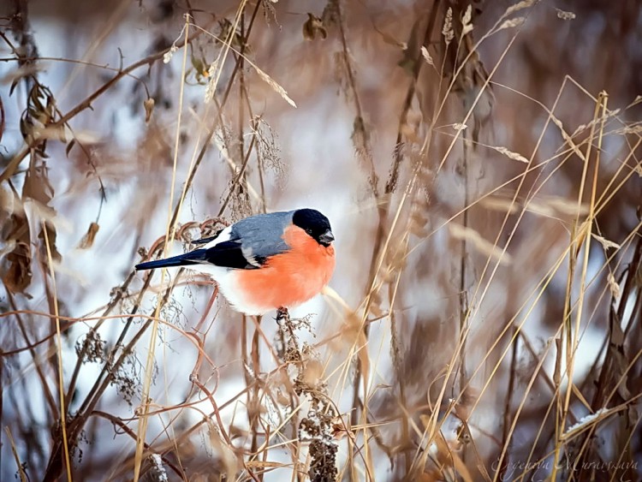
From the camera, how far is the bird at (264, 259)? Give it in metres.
0.623 metres from the camera.
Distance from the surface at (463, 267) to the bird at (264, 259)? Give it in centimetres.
About 16.4 centimetres, straight-line.
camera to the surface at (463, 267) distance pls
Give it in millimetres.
The camera is 682 millimetres from the surface at (463, 267).
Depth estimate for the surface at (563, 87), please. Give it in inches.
27.1 inches.
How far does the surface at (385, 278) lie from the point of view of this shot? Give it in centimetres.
It's roughly 66.3 centimetres from the lens.
